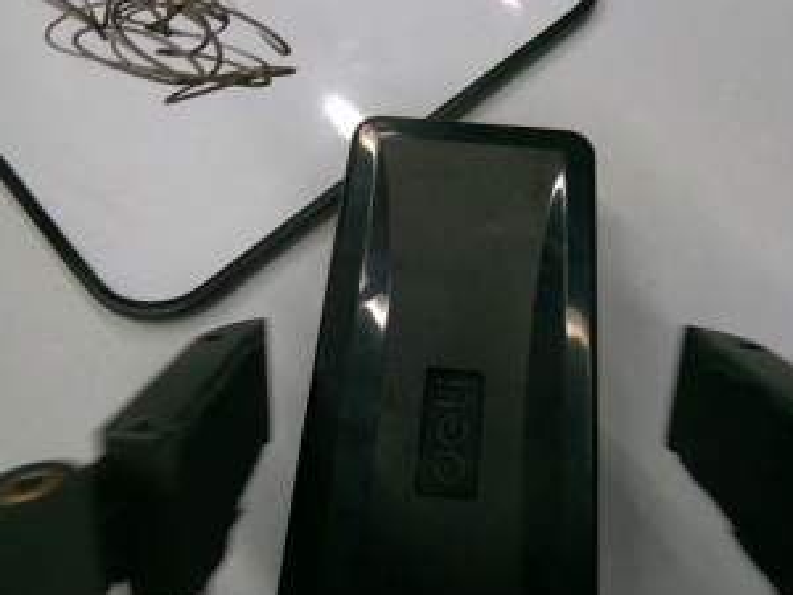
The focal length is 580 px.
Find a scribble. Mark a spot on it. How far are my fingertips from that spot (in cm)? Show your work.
Where the fingertips would meet: at (456, 356), depth ≈ 11.2 cm
Scribble: at (149, 35), depth ≈ 15.3 cm
Forward = object depth - fingertip depth = 15.3 - 11.2 = 4.1 cm
Right of the fingertips ≈ -7.9 cm
Down from the fingertips ≈ -8.3 cm
Straight-line distance = √(forward² + right² + down²) = √(4.1² + (-7.9)² + (-8.3)²) = 12.2 cm
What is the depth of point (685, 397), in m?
0.086
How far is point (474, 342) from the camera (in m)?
0.097
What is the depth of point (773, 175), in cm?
13.7
